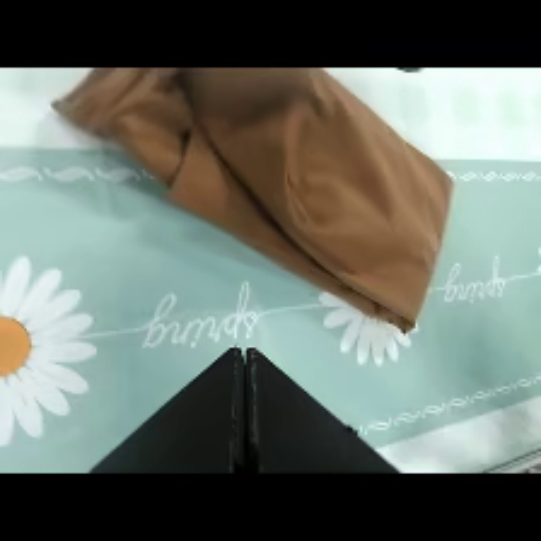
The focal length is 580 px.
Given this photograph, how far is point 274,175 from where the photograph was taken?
0.452 metres

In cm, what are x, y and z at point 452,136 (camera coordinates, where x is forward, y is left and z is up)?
(61.2, -21.2, 15.1)

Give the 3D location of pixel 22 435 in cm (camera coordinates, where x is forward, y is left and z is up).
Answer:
(36.2, 14.3, -9.8)

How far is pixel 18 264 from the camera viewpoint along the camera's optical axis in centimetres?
37.5

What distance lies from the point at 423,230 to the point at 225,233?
19.5 centimetres

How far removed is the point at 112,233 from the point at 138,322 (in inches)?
2.60

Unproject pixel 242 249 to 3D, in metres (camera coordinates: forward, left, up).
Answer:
(0.464, 0.007, 0.024)

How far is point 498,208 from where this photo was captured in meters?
0.636

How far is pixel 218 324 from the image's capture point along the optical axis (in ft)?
1.455

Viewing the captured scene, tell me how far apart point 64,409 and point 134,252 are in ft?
0.386

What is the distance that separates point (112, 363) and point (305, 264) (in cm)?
18.3

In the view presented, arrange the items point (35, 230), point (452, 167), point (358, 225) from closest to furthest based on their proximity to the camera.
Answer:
point (35, 230) < point (358, 225) < point (452, 167)

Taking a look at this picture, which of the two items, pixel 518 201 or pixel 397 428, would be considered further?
pixel 518 201

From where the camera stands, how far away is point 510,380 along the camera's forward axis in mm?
613

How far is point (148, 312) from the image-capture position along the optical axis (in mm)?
416

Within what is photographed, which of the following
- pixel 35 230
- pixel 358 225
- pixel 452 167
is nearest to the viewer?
pixel 35 230

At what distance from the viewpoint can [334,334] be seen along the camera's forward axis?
499 millimetres

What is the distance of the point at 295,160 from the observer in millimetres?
465

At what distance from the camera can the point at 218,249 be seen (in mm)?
453

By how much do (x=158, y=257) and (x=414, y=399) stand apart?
0.909 ft

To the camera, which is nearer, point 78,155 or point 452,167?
point 78,155

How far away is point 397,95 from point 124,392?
39.3 cm

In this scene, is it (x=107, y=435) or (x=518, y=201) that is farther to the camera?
(x=518, y=201)
